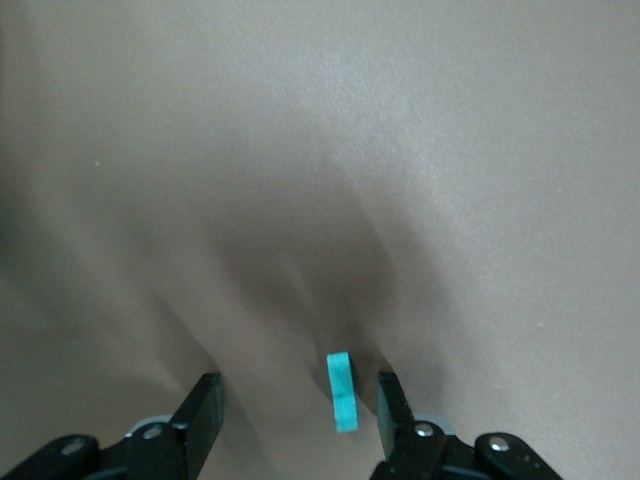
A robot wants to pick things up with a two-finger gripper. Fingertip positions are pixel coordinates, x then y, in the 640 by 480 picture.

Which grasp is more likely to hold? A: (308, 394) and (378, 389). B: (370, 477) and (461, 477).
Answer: A

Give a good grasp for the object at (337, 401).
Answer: [[303, 386], [383, 382]]

